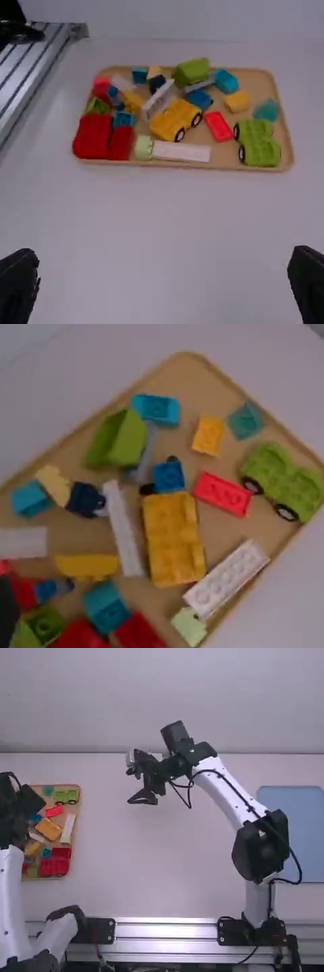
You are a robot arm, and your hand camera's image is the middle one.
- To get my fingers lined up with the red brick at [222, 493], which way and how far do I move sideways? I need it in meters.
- right: 0.046 m
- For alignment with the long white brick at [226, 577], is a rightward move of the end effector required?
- yes
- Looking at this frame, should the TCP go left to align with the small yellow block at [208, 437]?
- no
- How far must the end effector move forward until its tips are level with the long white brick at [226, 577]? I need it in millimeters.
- 204 mm
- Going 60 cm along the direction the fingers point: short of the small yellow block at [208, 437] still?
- no
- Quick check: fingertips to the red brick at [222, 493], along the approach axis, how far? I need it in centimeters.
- 27.1 cm
